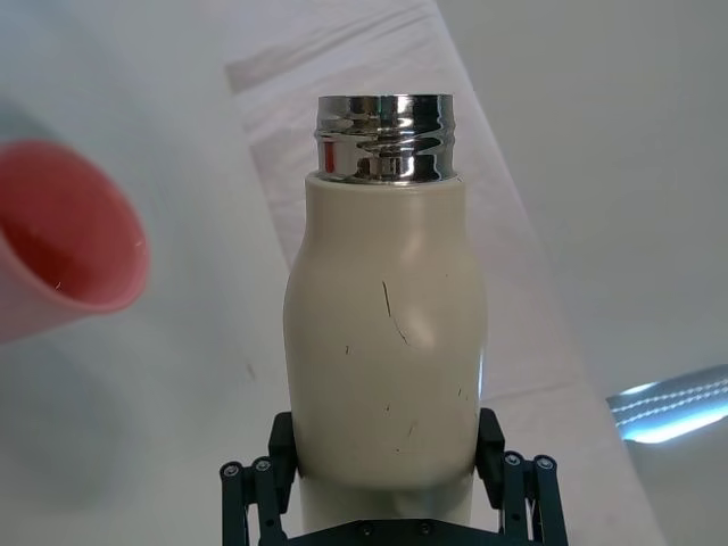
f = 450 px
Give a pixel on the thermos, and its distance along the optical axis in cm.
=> (386, 342), 13 centimeters
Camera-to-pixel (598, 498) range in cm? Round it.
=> It's roughly 52 centimeters from the lens.
